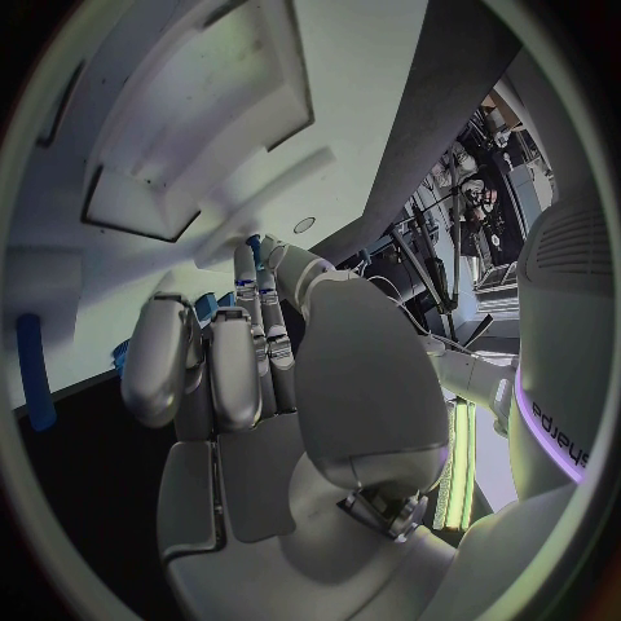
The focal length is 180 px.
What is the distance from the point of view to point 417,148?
0.431 feet

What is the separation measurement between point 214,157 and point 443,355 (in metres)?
0.566

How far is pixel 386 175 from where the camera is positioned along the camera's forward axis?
0.534 feet

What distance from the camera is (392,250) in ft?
4.581

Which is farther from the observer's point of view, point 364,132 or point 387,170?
point 387,170

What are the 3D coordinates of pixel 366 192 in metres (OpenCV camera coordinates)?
(0.070, -0.109, 0.177)

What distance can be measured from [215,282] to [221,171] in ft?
0.416

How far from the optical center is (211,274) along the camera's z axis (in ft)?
0.475

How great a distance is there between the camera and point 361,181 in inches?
5.86

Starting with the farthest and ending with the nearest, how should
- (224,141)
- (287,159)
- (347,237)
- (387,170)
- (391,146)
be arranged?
(347,237)
(387,170)
(391,146)
(287,159)
(224,141)

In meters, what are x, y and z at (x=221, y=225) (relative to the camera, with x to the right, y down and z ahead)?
(-0.054, -0.043, 0.099)

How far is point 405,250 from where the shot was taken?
1.875 ft

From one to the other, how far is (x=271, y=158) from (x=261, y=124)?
1.43 inches

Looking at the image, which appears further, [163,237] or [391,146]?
[391,146]

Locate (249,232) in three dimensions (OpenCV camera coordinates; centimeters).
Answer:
(-4.2, -4.6, 12.0)

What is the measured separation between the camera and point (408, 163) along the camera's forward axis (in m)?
0.157

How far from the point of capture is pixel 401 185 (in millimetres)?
212

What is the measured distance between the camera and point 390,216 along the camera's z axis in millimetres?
359

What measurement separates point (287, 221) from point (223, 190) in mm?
69

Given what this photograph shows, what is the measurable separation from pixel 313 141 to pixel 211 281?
0.133m

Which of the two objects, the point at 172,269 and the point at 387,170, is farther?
the point at 387,170

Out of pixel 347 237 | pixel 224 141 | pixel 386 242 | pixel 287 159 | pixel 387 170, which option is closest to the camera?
pixel 224 141
